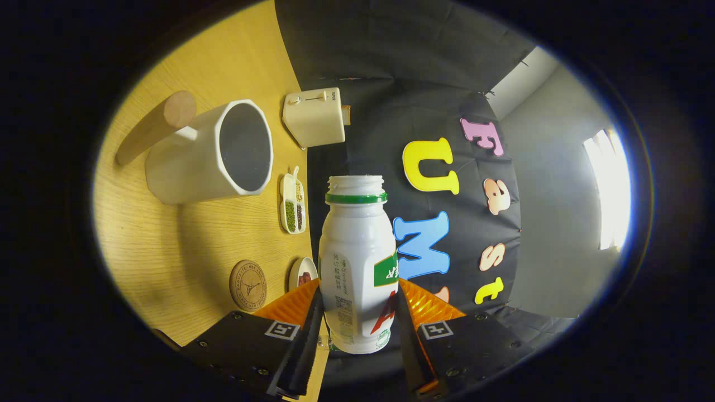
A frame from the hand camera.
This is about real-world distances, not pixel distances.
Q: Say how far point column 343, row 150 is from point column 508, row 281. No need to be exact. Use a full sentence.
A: The distance from point column 343, row 150 to point column 508, row 281 is 1.43 m.
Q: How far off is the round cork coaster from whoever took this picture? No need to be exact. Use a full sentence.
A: From where the picture was taken, the round cork coaster is about 0.23 m away.
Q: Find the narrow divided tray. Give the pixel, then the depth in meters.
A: column 292, row 204, 0.47 m
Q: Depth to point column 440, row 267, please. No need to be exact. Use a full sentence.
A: The camera sees point column 440, row 267 at a depth of 0.82 m.
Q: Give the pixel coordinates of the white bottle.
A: column 357, row 262
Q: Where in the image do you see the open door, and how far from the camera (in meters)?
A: I can't see the open door here.
